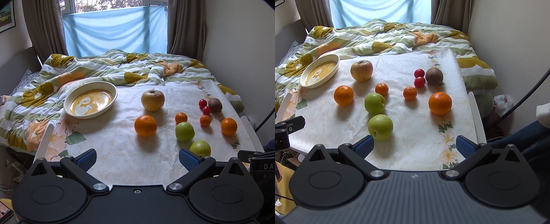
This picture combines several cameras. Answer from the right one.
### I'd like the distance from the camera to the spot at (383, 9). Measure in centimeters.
117.5

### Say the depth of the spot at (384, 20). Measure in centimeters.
124.0

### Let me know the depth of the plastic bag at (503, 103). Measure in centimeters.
64.3

